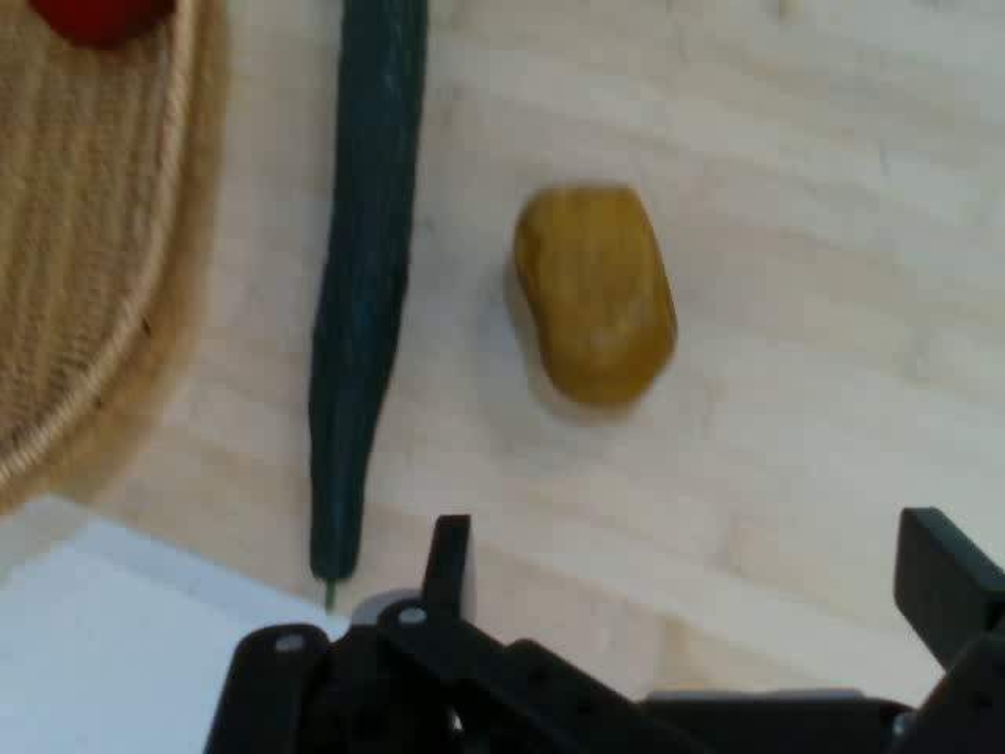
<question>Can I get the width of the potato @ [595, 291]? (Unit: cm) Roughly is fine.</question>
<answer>5</answer>
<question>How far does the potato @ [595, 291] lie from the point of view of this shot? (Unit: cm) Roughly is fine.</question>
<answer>35</answer>
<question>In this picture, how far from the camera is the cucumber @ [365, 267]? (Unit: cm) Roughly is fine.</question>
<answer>38</answer>
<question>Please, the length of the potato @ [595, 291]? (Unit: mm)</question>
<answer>90</answer>
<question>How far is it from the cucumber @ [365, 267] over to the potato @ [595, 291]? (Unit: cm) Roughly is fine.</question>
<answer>10</answer>
